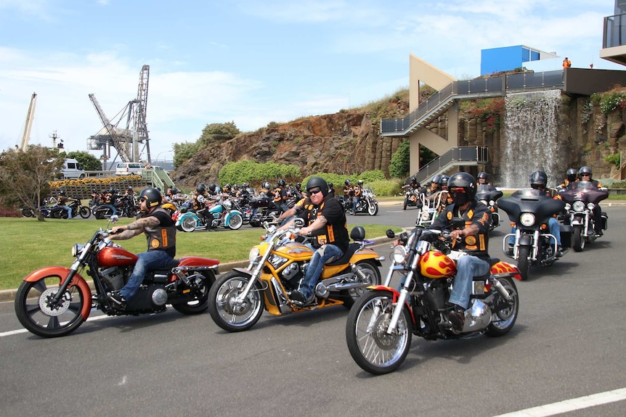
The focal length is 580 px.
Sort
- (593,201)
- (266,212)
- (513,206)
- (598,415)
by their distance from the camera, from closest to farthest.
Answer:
1. (598,415)
2. (513,206)
3. (593,201)
4. (266,212)

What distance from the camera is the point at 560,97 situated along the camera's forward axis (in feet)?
119

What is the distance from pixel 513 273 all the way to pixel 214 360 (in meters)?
3.25

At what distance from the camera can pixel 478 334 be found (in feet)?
18.9

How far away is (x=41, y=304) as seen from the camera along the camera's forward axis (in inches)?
259

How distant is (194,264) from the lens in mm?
7590

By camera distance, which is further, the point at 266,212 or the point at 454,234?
the point at 266,212

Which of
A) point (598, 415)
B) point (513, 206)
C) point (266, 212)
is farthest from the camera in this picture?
point (266, 212)

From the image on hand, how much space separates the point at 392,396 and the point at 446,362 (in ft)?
3.36

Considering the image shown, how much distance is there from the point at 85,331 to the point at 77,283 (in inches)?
25.5

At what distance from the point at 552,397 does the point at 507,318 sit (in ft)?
5.85

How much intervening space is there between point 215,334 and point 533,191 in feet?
20.6

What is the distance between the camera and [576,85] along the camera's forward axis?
116 feet

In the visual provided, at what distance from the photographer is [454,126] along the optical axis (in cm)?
3938

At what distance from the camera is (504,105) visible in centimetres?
3894

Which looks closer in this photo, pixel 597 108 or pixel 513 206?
pixel 513 206

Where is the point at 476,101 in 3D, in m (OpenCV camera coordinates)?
(11.98, -7.87, 42.78)

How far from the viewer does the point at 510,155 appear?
3884 centimetres

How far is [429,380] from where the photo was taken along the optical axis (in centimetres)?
496

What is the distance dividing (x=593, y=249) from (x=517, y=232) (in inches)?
146

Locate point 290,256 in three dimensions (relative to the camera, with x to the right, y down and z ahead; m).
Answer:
(-0.27, 0.57, 7.00)

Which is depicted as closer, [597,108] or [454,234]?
[454,234]

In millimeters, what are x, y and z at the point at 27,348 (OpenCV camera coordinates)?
(-3080, 1514, 6316)
